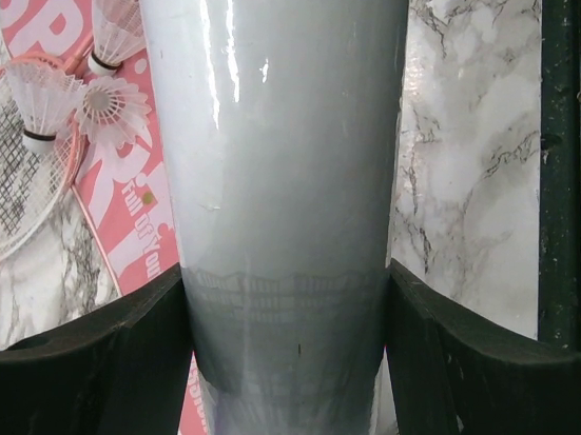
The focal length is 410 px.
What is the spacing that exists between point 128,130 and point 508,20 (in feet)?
1.08

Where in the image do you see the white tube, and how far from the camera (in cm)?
(286, 118), 8.2 cm

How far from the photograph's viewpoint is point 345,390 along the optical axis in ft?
0.37

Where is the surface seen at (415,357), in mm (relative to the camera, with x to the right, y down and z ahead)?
(30, 34, 98)

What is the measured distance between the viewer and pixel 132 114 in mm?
394

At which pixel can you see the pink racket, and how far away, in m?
(12, 181), 0.493 m

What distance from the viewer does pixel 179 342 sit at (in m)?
0.12

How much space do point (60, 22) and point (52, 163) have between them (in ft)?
0.52

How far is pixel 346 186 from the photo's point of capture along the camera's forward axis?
3.53 inches

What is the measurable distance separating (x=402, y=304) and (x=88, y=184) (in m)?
0.39

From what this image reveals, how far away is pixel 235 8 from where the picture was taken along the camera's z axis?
2.98 inches

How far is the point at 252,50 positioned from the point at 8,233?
0.52m

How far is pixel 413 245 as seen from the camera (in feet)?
0.91

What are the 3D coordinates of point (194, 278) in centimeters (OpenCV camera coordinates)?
(-2.4, 1.6, 10.6)

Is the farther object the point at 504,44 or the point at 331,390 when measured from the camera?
the point at 504,44

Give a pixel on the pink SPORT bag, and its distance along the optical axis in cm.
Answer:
(129, 201), 38.3 cm

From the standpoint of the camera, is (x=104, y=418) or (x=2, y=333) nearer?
(x=104, y=418)

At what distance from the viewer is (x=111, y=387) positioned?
8.0 cm

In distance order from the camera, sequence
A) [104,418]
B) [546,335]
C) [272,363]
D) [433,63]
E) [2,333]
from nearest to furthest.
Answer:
[104,418] < [272,363] < [546,335] < [433,63] < [2,333]

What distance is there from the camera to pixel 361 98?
0.09 m
